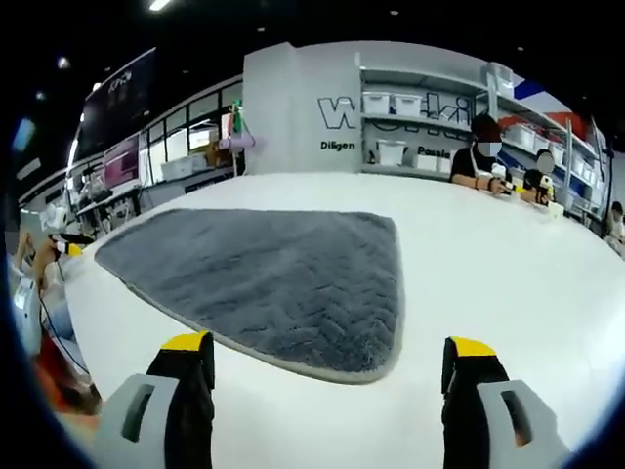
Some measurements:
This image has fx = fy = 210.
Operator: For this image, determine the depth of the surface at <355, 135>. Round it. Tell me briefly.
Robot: Roughly 242 centimeters from the viewpoint.
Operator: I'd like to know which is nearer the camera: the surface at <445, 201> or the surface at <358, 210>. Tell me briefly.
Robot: Closer: the surface at <358, 210>
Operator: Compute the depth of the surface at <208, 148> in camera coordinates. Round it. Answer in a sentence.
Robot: It's about 246 centimeters away.
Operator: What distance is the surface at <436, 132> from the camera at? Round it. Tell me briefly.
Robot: Maybe 211 centimeters.
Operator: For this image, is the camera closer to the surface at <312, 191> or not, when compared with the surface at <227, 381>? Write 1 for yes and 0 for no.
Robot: 0
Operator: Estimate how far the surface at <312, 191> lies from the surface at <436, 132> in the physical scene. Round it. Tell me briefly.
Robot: Around 243 centimeters.
